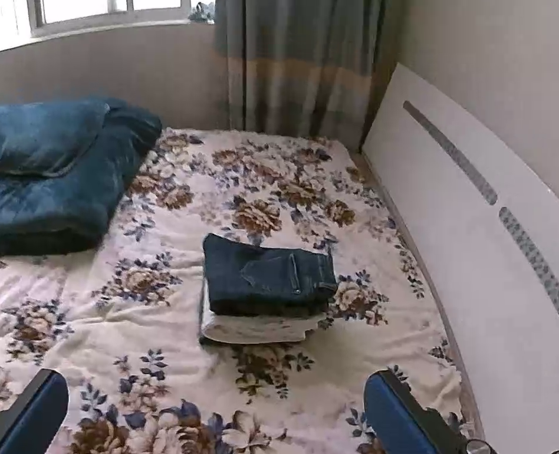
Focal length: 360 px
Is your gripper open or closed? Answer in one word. Open
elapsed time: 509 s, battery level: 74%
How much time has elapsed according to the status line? The elapsed time is 509 s.
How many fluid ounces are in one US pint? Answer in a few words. 16 fluid ounces
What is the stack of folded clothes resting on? The stack of folded clothes is on a bed covering with a floral pattern.
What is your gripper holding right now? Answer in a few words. Nothing at all
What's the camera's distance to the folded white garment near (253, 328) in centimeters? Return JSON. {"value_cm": 74}
